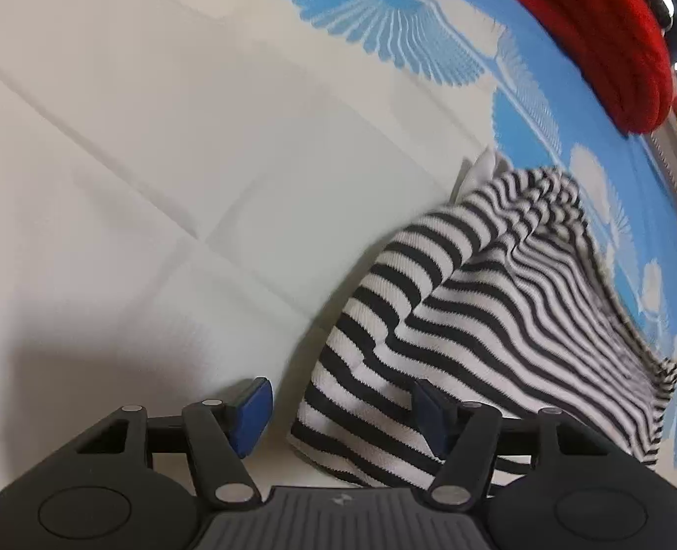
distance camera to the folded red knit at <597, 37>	0.483 m
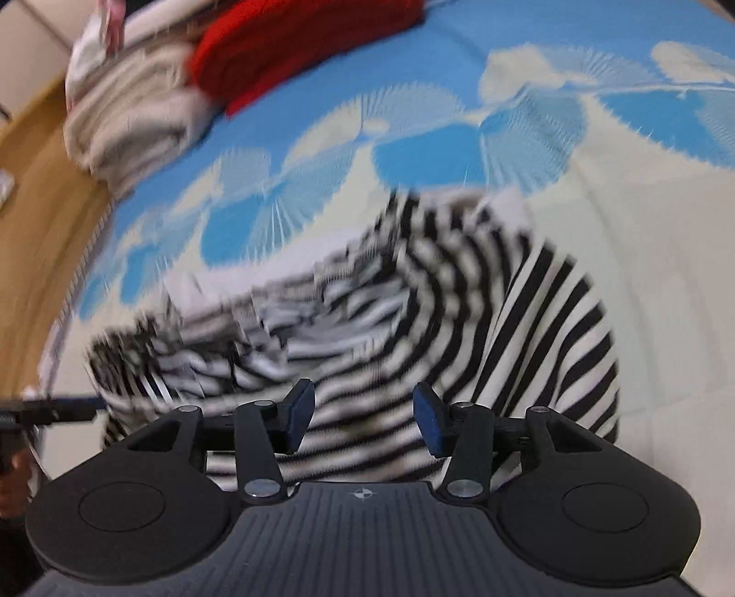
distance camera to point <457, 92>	0.368 m
